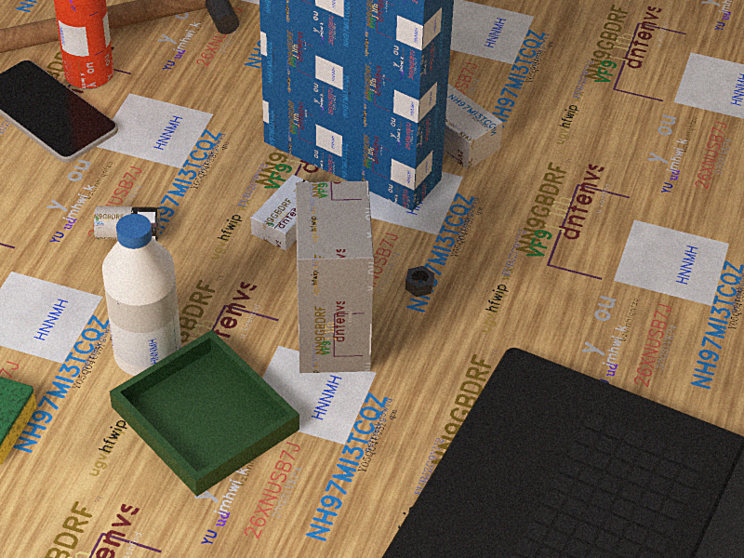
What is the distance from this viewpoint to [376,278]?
169.0cm

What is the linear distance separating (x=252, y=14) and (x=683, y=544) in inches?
32.10

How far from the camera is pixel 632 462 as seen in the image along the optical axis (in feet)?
5.025

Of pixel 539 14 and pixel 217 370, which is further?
pixel 539 14

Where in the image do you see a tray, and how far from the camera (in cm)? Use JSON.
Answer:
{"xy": [205, 412], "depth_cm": 157.1}

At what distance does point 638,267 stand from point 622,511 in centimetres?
30.2

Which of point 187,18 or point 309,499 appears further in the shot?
point 187,18

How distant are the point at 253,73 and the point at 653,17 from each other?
0.459 metres

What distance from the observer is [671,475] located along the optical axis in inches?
59.91

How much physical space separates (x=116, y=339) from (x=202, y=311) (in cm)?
10.9

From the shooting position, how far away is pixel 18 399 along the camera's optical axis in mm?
1543

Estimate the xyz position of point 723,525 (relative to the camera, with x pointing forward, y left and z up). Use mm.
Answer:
(1451, -292, -206)

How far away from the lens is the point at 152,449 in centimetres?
154.3

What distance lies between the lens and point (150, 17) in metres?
1.933

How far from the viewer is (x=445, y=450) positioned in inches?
61.07

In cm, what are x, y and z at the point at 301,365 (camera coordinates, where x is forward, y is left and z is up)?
(159.9, 6.4, -8.0)

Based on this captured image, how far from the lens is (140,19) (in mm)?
1930

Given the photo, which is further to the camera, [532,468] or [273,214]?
[273,214]
